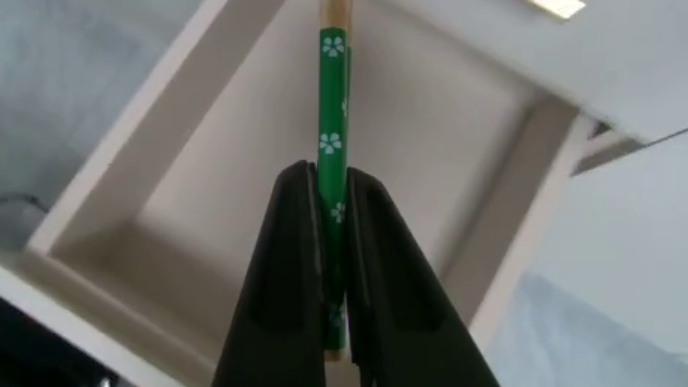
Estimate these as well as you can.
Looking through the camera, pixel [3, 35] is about 87.6 cm away.
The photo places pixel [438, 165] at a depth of 57.6 cm.
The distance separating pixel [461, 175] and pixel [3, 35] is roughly 89.0 cm.
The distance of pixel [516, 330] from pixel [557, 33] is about 69.4 cm.
